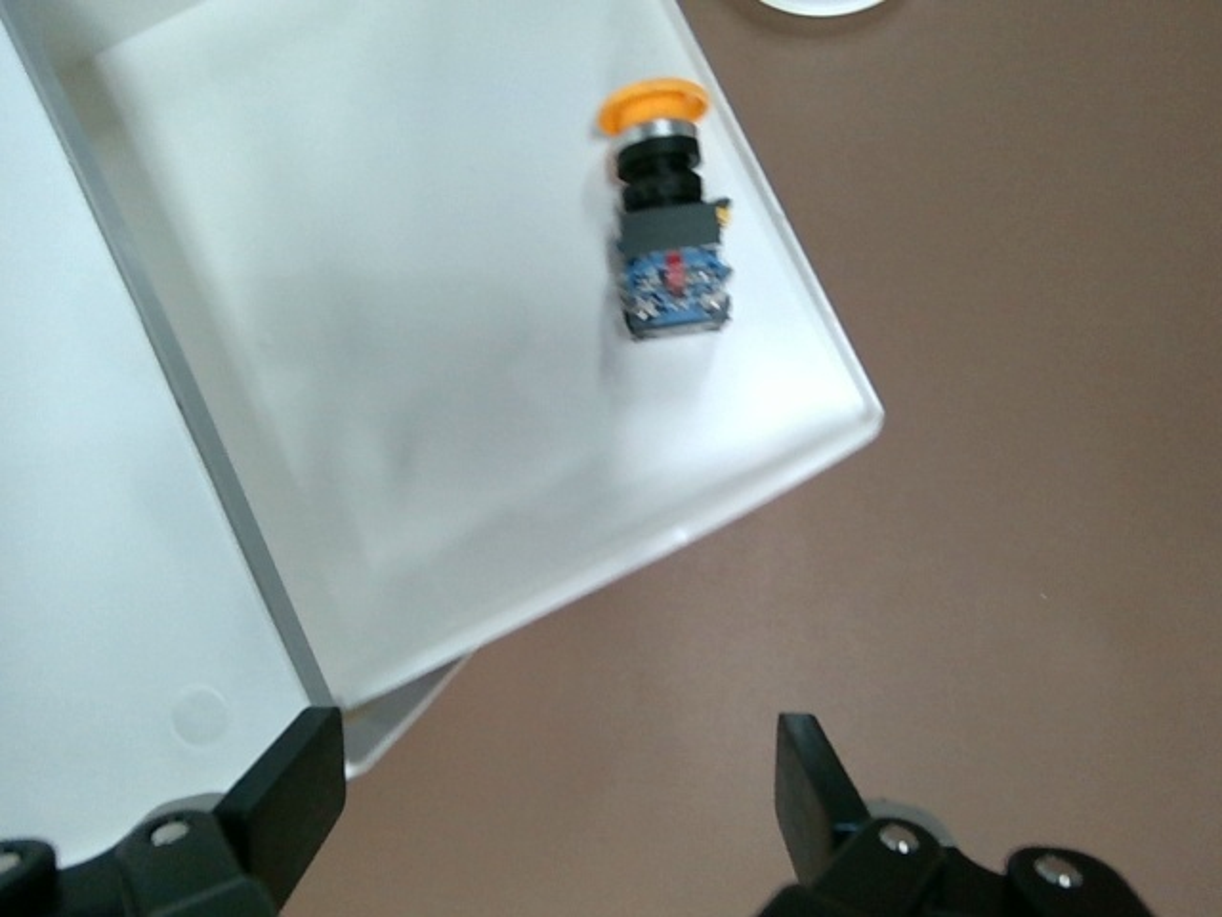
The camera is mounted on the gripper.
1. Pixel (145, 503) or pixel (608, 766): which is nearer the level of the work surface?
Pixel (608, 766).
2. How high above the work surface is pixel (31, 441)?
~28.8 cm.
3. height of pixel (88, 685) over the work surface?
~28.8 cm.
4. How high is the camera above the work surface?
~47.8 cm.
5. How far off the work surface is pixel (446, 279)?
~21.0 cm.
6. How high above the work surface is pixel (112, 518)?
~28.8 cm.
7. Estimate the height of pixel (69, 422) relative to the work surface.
~28.8 cm.
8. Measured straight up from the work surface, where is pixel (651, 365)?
~20.7 cm.
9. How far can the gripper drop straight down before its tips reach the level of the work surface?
~31.4 cm.
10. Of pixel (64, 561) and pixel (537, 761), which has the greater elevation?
Pixel (64, 561).
